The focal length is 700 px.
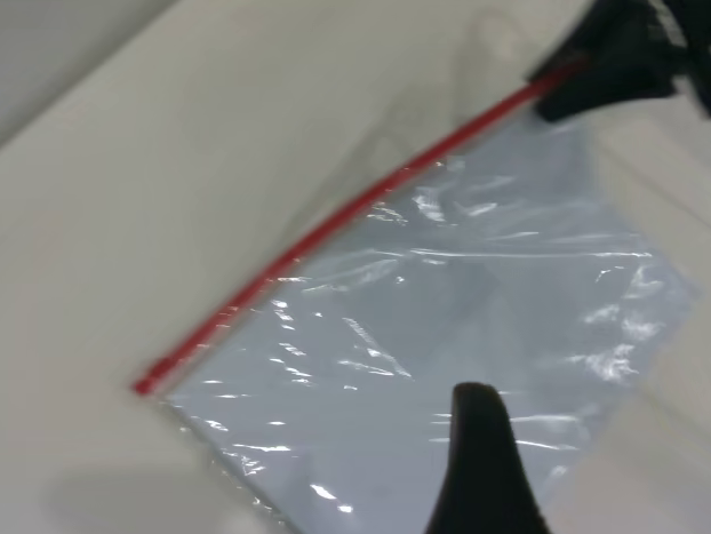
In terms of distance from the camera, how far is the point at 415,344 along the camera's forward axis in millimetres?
454

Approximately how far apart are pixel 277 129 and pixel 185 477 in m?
0.228

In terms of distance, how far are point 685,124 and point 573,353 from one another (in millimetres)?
238

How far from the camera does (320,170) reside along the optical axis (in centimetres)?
47.4

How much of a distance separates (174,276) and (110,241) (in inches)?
1.66

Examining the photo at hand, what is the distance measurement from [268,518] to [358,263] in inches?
6.62

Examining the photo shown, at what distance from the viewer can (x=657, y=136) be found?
569mm

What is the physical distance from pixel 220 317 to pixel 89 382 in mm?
80

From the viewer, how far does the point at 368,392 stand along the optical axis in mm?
436

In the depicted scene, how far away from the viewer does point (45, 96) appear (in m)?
0.454

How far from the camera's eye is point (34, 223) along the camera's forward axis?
0.414 metres

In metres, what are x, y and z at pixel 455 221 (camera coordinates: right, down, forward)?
(0.071, -0.033, 0.497)

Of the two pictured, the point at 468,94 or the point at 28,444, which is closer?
the point at 28,444

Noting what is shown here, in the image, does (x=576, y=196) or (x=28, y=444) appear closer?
(x=28, y=444)

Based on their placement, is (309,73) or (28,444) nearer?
(28,444)

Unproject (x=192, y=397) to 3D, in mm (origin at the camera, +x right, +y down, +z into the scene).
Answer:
(-95, 76, 410)

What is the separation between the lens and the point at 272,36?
1.615ft

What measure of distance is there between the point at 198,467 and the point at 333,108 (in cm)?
25.3

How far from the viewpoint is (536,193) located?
0.522m

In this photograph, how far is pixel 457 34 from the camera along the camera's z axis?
532 millimetres

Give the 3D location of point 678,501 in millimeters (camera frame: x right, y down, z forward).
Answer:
(212, 154, 460)
